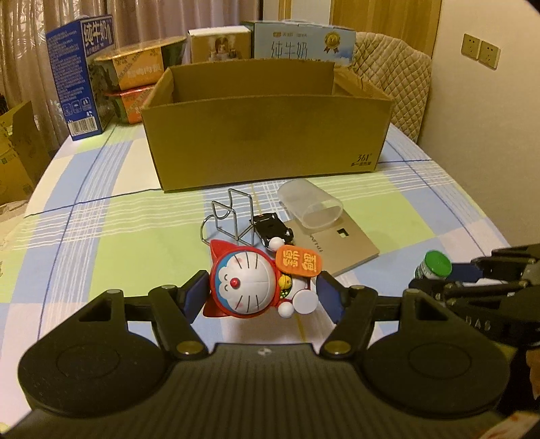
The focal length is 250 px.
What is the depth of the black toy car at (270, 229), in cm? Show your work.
Real size ~ 3.4 cm
Opposite edges: (255, 231), (287, 227)
Size in pixels = sqrt((287 - 255)**2 + (231 - 227)**2) = 32 px
Depth = focal length * real size / size in pixels = 250 * 3.4 / 32 = 26.6 cm
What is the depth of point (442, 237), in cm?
28.5
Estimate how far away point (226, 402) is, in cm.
4.1
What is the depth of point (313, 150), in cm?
33.1
